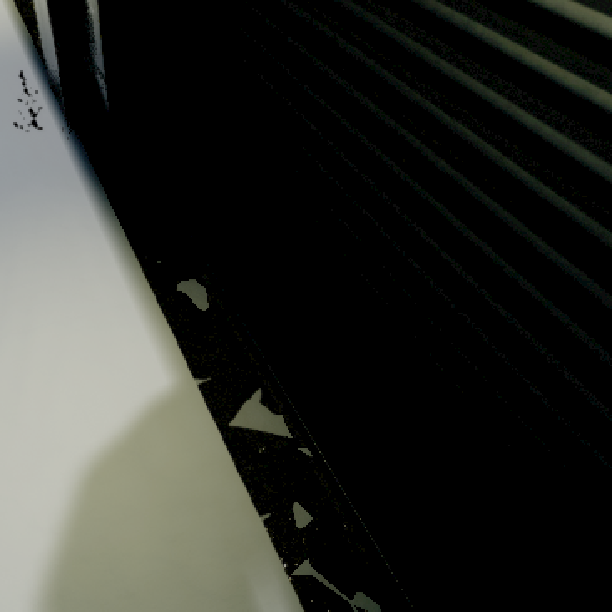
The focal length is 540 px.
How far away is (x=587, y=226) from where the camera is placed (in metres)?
1.38

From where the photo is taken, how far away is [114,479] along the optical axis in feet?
9.64

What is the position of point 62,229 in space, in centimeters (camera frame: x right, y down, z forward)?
(-197, -62, 419)

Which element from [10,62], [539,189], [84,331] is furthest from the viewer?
[10,62]

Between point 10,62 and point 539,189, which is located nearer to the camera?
point 539,189

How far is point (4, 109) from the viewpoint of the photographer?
17.4 feet

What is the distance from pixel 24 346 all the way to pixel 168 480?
53.3 inches

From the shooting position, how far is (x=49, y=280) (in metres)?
3.82

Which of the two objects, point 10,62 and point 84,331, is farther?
point 10,62

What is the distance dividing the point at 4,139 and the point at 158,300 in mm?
2516

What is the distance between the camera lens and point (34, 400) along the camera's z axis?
3174 millimetres

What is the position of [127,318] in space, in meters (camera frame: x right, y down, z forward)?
(-1.26, 0.08, 3.71)

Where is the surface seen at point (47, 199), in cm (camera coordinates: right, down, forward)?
(-222, -92, 442)

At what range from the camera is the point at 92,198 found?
14.8 feet

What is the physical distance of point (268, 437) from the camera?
342cm

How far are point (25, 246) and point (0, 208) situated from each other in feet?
1.87

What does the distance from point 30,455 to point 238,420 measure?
1.21 metres

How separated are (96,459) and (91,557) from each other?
52 cm

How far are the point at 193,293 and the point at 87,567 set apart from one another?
6.71 ft

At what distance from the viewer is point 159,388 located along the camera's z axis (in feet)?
11.1

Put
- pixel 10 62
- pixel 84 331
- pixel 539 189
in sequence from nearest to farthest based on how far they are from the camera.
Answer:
pixel 539 189 < pixel 84 331 < pixel 10 62

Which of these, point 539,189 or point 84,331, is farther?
point 84,331

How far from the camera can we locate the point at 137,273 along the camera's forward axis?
400 centimetres
